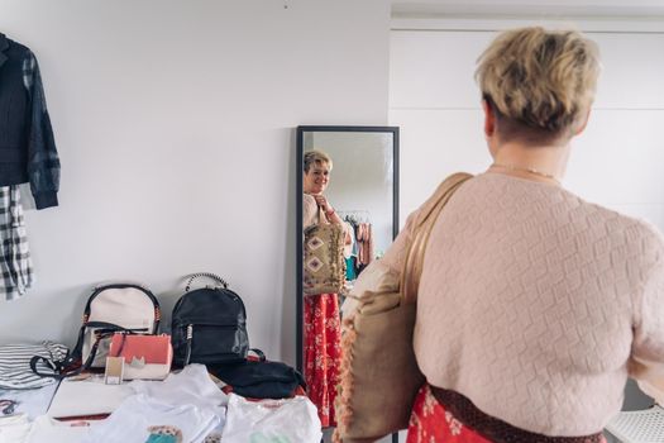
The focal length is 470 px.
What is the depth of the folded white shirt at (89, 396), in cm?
156.9
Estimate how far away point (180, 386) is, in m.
1.58
